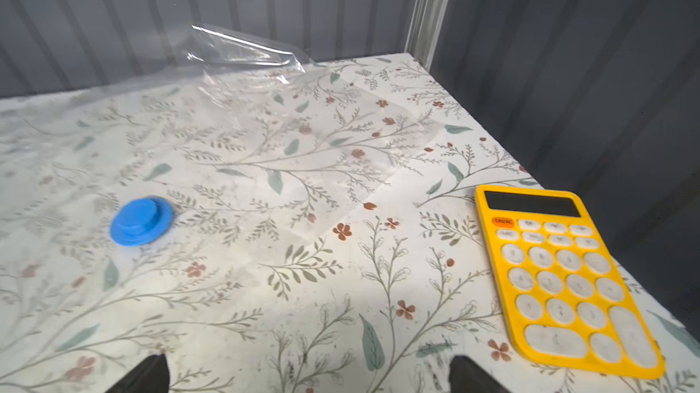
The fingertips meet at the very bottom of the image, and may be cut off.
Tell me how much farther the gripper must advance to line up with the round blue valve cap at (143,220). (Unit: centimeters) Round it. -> 15 centimeters
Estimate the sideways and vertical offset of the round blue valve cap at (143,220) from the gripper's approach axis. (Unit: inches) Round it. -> left: 6 inches and down: 1 inch
